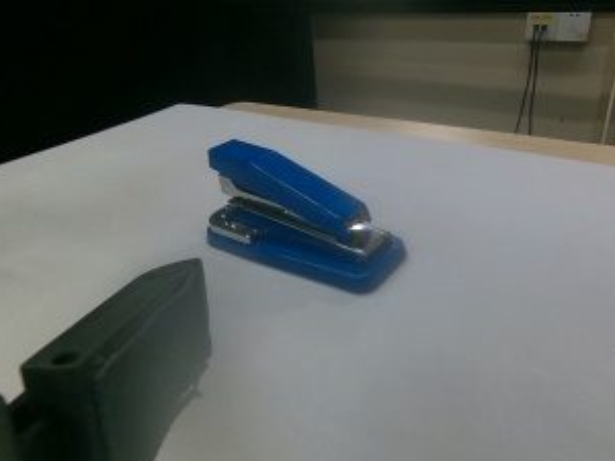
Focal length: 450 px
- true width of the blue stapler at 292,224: 0.06m
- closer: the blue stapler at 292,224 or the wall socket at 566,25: the blue stapler
